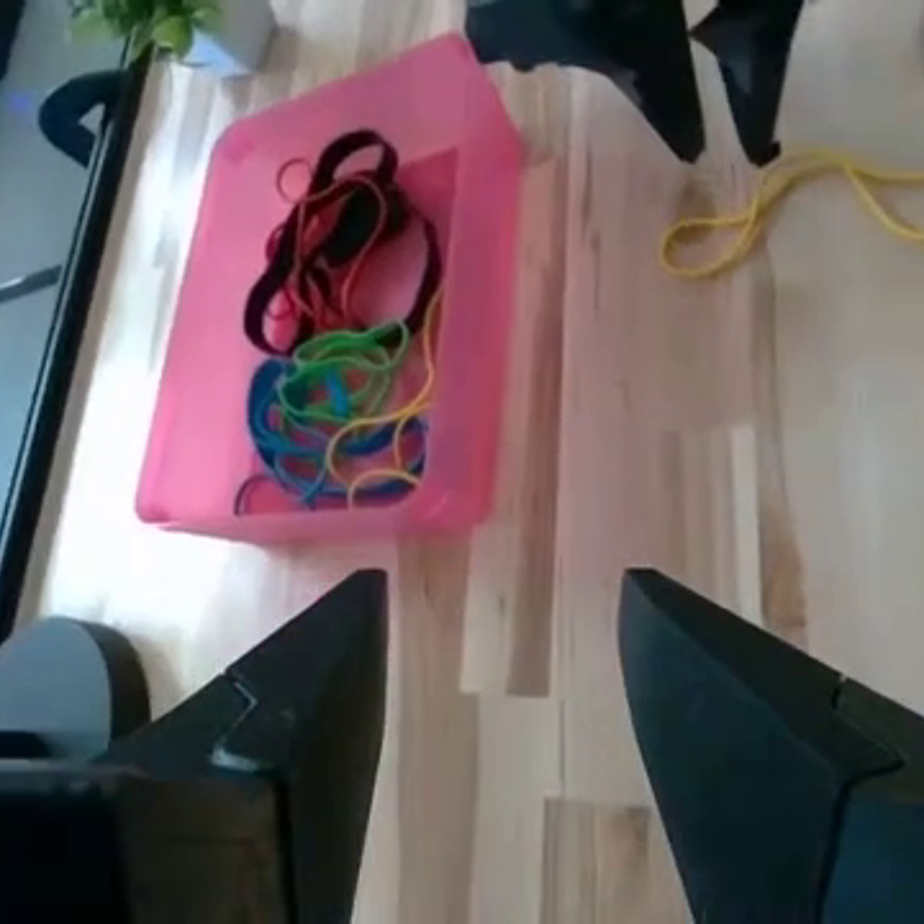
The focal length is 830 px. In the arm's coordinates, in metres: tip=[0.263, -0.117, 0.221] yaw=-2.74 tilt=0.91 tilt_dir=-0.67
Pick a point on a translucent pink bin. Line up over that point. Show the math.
Translucent pink bin: pixel (424, 98)
Going straight down, the gripper lands at: (827, 753)
Gap right in the picture ≈ -0.140 m
Gap up in the picture ≈ 0.352 m
Picture right, in the arm's axes = (cos(yaw), sin(yaw)) = (cos(-2.74), sin(-2.74)) = (-0.920, -0.391)
Picture up, in the arm's axes = (-sin(yaw), cos(yaw)) = (0.391, -0.920)
Move = gap right · picture right + gap up · picture up = -0.140 · (-0.920, -0.391) + 0.352 · (0.391, -0.920) = (0.266, -0.269) m
New position = tip + move = (0.263, -0.117) + (0.266, -0.269) = (0.529, -0.386) m
Distance to move = √(0.266² + (-0.269)²) = 0.378 m
Lined up before moving (within 0.02 m)? 0.378 ≥ 0.02, so no
